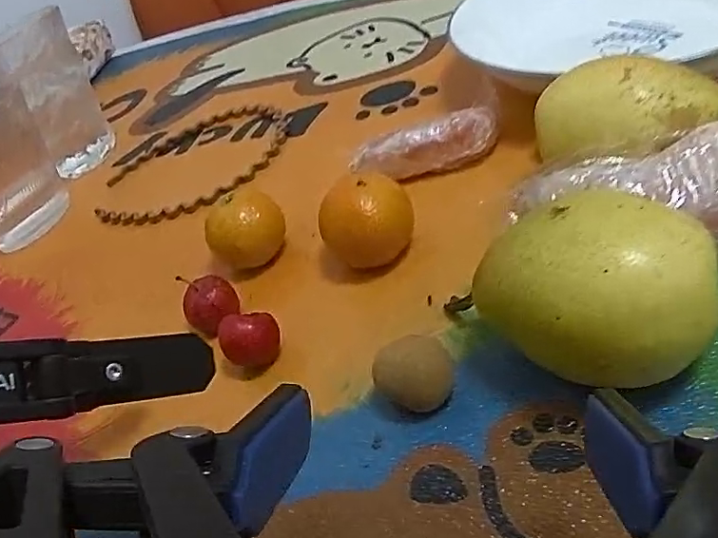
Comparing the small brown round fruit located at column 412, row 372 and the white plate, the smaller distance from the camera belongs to the small brown round fruit.
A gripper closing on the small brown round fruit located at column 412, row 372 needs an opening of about 2.8 cm.
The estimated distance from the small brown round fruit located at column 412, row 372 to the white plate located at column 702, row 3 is 31.0 cm.
